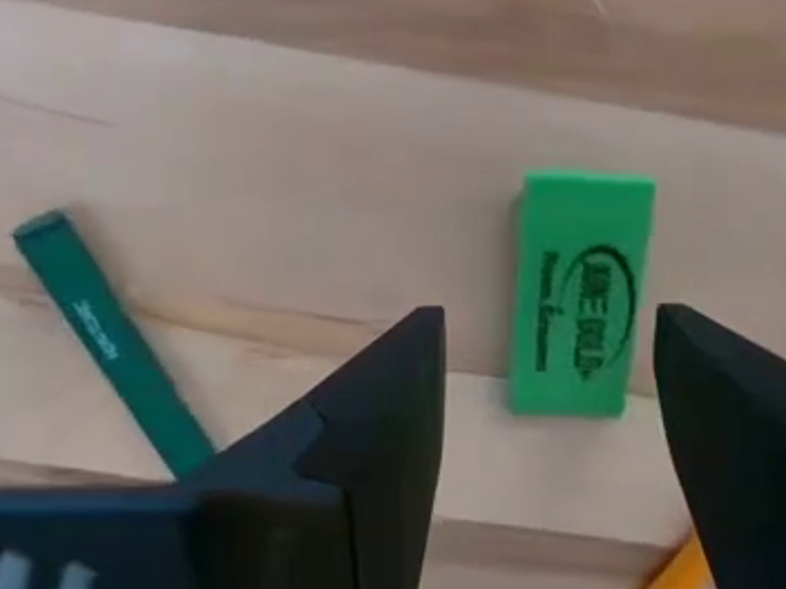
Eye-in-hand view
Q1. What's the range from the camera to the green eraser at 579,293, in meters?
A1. The green eraser at 579,293 sits about 0.115 meters away.

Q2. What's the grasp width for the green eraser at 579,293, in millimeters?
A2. Something like 21 millimeters.

